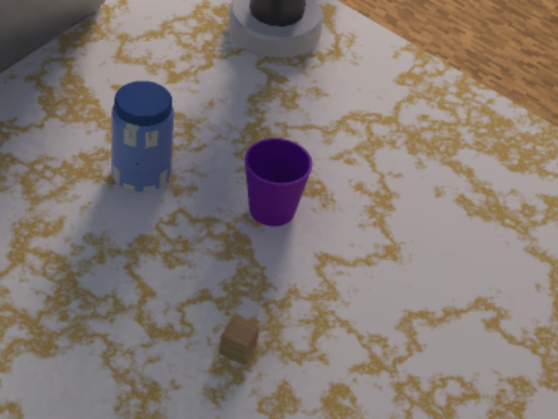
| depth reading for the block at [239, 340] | 1.34m. |
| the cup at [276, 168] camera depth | 1.51m. |
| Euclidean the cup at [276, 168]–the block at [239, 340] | 0.25m. |
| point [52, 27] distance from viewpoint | 1.67m. |
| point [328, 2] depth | 1.81m. |
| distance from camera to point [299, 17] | 1.71m. |
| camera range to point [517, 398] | 1.36m. |
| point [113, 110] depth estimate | 1.46m. |
